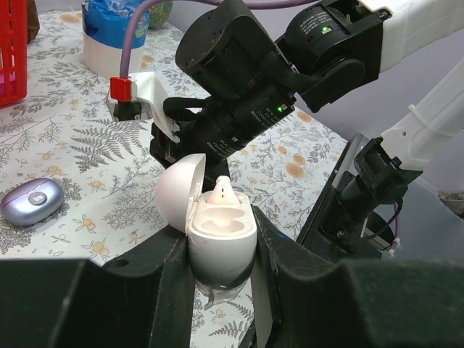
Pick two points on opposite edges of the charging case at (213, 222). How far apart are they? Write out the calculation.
Real size ≈ 4.9 cm
Endpoints: (179, 161), (245, 279)
Apparent size = √((245 − 179)² + (279 − 161)²) = 135 px
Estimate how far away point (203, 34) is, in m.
0.22
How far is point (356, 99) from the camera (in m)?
0.70
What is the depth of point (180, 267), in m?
0.08
